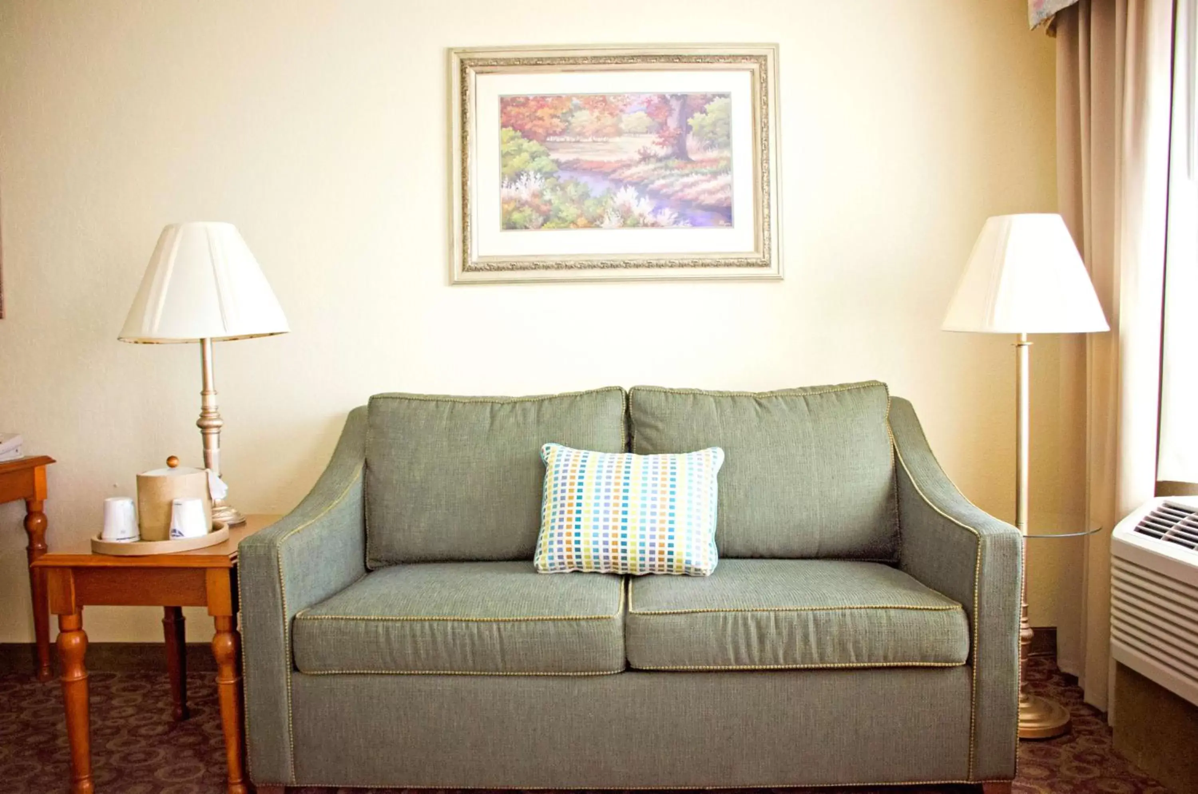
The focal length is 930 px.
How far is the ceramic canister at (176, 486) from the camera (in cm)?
231.6
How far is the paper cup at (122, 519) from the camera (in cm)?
228.1
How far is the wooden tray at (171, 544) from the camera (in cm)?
222.1
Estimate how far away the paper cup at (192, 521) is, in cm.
228.7
